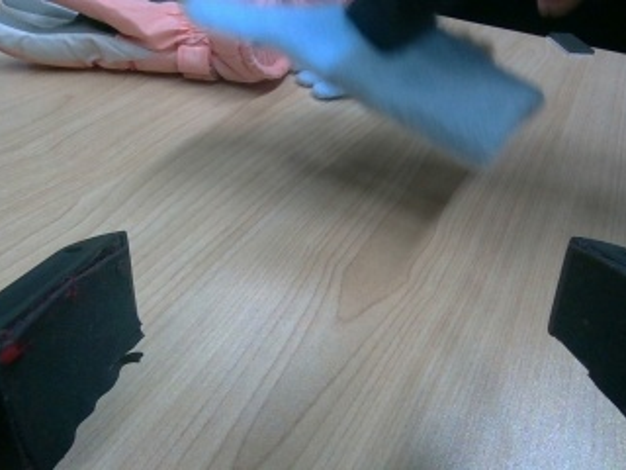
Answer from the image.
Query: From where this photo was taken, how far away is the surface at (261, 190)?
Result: 19.8 centimeters
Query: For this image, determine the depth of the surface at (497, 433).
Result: 12.1 centimeters
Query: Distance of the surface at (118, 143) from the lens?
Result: 22.2 centimeters
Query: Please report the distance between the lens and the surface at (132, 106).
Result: 25.2 centimeters
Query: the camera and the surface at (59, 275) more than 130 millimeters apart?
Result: no
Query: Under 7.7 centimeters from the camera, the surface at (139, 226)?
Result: no
